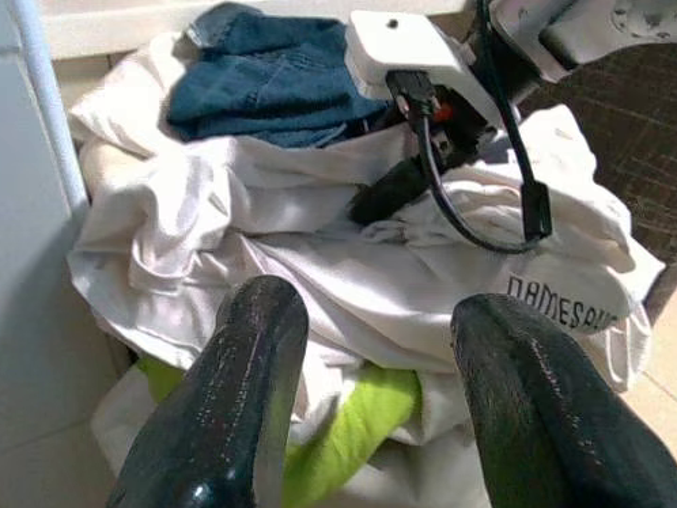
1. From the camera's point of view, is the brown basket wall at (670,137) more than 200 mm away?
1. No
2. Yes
2
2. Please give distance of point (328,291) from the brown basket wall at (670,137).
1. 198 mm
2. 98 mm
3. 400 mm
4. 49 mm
3
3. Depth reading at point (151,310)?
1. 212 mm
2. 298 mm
2
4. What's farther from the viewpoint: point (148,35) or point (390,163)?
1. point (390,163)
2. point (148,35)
2
